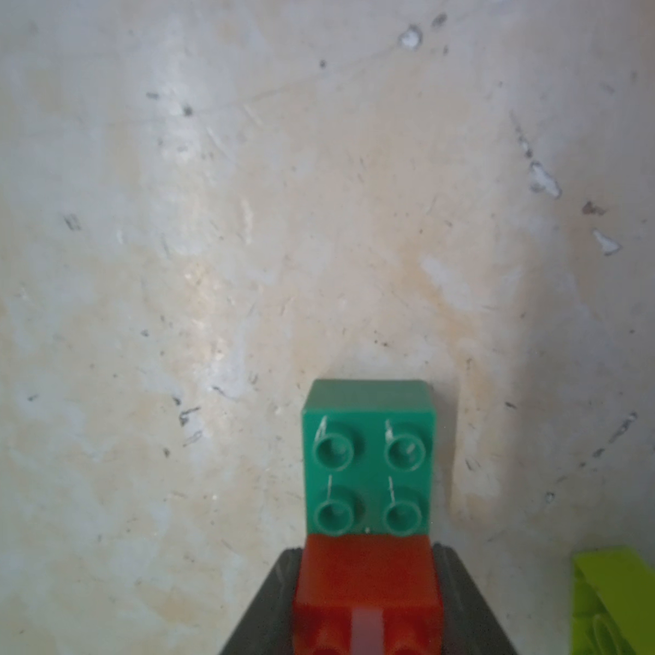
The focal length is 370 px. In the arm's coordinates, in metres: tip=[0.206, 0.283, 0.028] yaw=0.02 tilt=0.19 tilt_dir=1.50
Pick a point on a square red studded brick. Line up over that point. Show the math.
Square red studded brick: at (366, 591)
Going straight down, the gripper lands at: (373, 557)
Error right in the picture ≈ -0.001 m
Error up in the picture ≈ 0.009 m (measured parallel to the ground, though from here the point appears below the landing spot)
Picture right, in the arm's axes = (cos(yaw), sin(yaw)) = (cos(0.02), sin(0.02)) = (1.000, 0.020)
Picture up, in the arm's axes = (-sin(yaw), cos(yaw)) = (-0.020, 1.000)
Move = error right × picture right + error up × picture up = -0.001 × (1.000, 0.020) + 0.009 × (-0.020, 1.000) = (-0.001, 0.009) m
New position = tip + move = (0.206, 0.283) + (-0.001, 0.009) = (0.205, 0.292) m
Length of the move = √((-0.001)² + 0.009²) = 0.009 m
Lined up to begin with (within 0.02 m)? 0.009 < 0.02, so yes
